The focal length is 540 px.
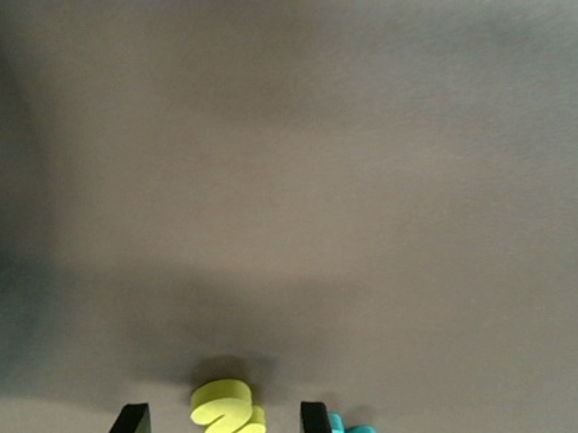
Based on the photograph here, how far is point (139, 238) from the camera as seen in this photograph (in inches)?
5.60

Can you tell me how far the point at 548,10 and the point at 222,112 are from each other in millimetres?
79

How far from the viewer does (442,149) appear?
14.2cm

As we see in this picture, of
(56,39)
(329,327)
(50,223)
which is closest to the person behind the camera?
(56,39)

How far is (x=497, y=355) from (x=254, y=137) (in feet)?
0.373

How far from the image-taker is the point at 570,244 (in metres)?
0.164

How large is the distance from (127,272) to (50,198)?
2.9 cm

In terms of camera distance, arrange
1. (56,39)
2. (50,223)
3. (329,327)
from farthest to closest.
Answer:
(329,327)
(50,223)
(56,39)

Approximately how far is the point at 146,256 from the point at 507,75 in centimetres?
10.3

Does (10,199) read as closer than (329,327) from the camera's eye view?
Yes

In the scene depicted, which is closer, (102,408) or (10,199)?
(10,199)

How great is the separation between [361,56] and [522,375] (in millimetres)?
128

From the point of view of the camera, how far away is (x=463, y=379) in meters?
0.186

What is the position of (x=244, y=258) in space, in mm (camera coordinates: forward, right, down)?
(150, -13, 12)

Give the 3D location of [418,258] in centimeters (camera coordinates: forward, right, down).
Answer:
(15.8, 3.7, 1.2)

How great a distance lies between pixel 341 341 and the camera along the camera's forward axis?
170mm

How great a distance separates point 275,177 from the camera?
0.457ft

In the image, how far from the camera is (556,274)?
16.9cm

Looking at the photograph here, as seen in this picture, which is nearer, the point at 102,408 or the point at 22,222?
the point at 22,222

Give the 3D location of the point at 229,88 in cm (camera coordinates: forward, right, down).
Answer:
(12.7, -1.4, -3.0)

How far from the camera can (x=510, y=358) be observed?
184mm

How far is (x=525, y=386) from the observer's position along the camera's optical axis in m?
0.192
